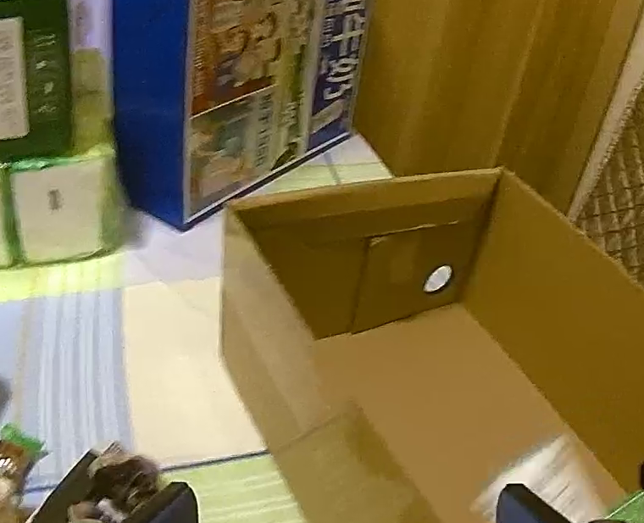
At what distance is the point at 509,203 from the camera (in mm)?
448

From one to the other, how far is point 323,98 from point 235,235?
343mm

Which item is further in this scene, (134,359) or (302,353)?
(134,359)

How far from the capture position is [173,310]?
0.473 m

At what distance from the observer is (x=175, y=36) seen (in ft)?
1.480

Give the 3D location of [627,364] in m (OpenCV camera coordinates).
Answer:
(0.197, 0.062, 0.371)

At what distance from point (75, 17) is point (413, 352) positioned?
1.167ft

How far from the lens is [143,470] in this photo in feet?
1.048

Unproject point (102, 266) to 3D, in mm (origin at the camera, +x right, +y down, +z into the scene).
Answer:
(-182, 1, 503)

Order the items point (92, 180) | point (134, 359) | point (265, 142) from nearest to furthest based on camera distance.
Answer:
point (134, 359), point (92, 180), point (265, 142)

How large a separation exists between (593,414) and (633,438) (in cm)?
3.7

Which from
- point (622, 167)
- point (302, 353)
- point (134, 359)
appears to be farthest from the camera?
point (622, 167)

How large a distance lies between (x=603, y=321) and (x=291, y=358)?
21.6cm

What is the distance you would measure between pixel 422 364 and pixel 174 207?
9.88 inches

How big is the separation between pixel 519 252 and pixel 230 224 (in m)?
0.216

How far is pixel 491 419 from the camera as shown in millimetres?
426

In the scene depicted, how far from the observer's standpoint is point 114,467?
31.7 centimetres

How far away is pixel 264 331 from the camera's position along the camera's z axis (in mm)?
335

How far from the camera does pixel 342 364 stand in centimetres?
44.8

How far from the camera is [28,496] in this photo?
32.9cm

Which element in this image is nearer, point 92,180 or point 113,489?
point 113,489

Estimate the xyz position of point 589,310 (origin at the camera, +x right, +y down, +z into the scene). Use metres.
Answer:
(0.178, 0.030, 0.397)

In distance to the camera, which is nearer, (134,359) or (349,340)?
(134,359)
